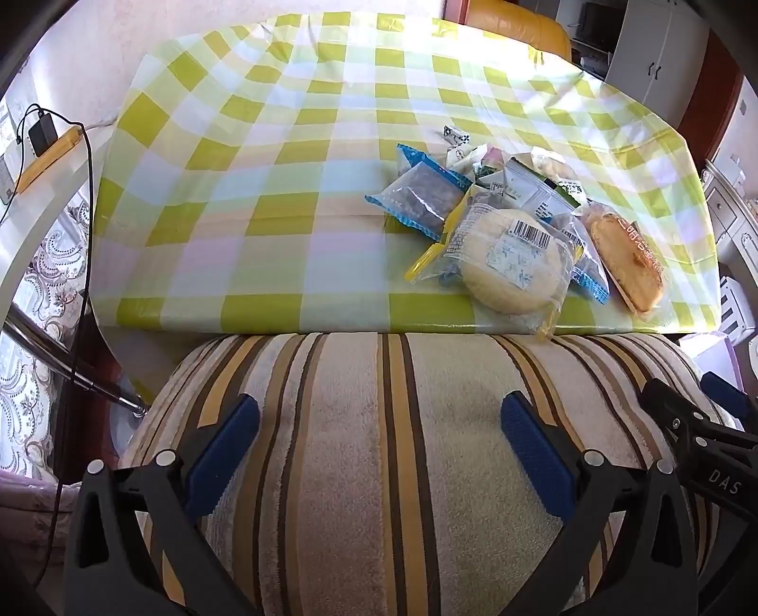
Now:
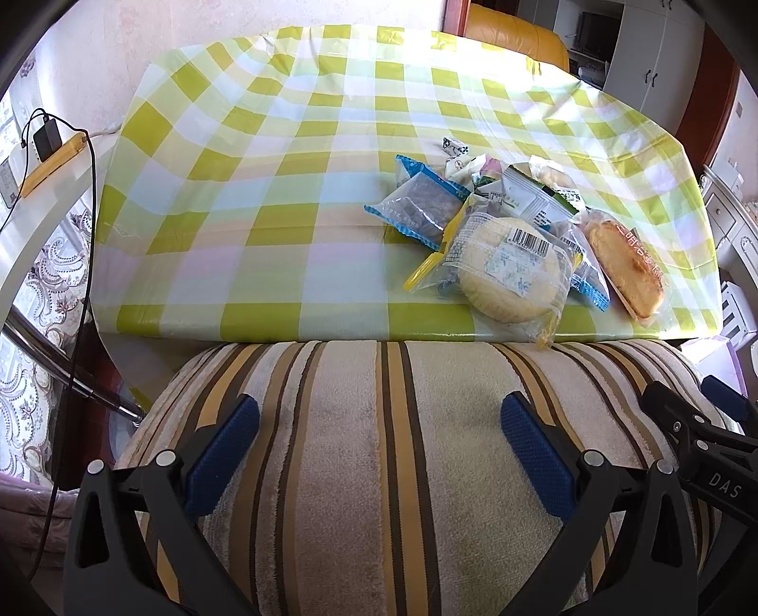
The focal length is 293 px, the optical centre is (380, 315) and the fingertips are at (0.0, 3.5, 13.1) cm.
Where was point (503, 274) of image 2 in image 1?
[505, 266]
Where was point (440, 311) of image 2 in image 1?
[441, 302]
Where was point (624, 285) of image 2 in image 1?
[624, 279]
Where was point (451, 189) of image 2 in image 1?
[452, 179]
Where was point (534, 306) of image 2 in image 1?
[535, 299]
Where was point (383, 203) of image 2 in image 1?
[384, 192]
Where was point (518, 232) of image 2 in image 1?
[519, 224]
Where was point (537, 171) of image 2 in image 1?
[539, 162]
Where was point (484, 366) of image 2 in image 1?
[485, 360]
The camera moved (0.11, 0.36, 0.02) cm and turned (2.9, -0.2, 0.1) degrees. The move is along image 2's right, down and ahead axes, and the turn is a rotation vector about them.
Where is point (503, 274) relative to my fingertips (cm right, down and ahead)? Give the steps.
Match in image 1: (505, 266)
Lens distortion: small
Corrected for the turn = (505, 266) rotated by (-2.9, 0.2, -0.1) degrees = (505, 281)
Disparity in y = 281 − 274 = 7 px, too small to triangulate
Estimated depth ≈ 15.8 cm
Right of the camera ≈ 7.2 cm
Down from the camera ≈ -2.4 cm
From the fingertips = (right, down, depth) − fingertips = (7.2, -2.4, 15.8) − (0.0, 3.5, 13.1) = (7.2, -5.9, 2.7) cm
Is that point where the fingertips would close? no
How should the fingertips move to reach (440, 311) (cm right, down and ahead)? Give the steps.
Match in image 1: (441, 302)
Lens distortion: small
Corrected for the turn = (441, 302) rotated by (-2.9, 0.2, -0.1) degrees = (442, 317)
Disparity in y = 317 − 311 = 6 px, too small to triangulate
Estimated depth ≈ 19.5 cm
Right of the camera = (x − centre x) × depth / focal length = (440 − 380) × 19.5 / 293 = 4.0 cm
Down from the camera = (y − centre y) × depth / focal length = (311 − 315) × 19.5 / 293 = -0.3 cm
From the fingertips = (right, down, depth) − fingertips = (4.0, -0.3, 19.5) − (0.0, 3.5, 13.1) = (4.0, -3.8, 6.4) cm
Is that point where the fingertips would close? no
